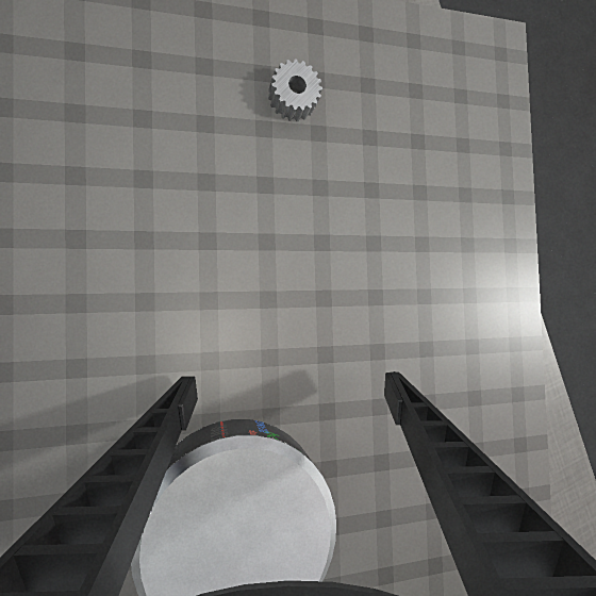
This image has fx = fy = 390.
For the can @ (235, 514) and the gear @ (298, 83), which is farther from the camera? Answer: gear
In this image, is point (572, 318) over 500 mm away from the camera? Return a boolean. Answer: true
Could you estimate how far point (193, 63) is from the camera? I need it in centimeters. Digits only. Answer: 19.7
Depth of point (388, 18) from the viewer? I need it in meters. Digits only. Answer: 0.224
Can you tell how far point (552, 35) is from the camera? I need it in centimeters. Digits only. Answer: 127.6
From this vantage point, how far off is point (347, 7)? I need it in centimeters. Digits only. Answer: 21.8
